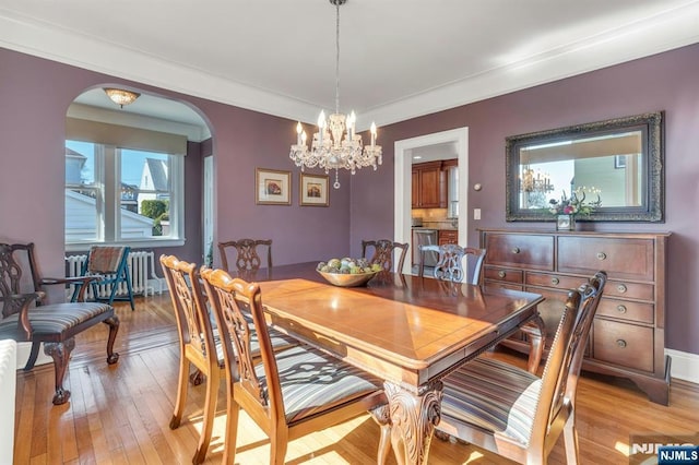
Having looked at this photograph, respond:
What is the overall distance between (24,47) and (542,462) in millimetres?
4148

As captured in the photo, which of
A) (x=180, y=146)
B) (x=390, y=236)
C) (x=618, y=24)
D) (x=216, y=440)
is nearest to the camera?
(x=216, y=440)

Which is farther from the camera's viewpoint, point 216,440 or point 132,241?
point 132,241

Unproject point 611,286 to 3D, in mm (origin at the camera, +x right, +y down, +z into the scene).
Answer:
(1852, 383, 2406)

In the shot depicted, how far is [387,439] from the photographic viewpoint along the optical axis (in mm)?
1385

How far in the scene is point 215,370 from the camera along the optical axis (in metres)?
1.67

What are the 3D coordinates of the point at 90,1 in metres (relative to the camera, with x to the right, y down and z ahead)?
(-1.81, -1.61, 2.37)

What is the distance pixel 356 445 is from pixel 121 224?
15.9ft

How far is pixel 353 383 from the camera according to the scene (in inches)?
57.2

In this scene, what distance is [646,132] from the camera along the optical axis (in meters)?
2.60

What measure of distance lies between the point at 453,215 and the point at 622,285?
5335 millimetres

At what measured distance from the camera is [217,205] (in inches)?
146

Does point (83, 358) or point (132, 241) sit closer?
point (83, 358)

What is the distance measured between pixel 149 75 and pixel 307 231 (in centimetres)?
237

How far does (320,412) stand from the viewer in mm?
1313

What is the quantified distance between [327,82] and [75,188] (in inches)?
147

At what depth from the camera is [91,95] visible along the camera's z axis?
13.7ft

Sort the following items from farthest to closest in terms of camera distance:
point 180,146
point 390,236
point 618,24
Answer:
point 180,146 > point 390,236 > point 618,24

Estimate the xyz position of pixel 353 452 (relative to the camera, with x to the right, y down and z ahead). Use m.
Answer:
(0.02, 1.13, 1.75)

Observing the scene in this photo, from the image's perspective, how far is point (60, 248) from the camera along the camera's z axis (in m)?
2.87

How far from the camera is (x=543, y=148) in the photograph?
3127 mm

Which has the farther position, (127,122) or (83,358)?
(127,122)

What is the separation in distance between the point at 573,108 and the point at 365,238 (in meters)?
2.78
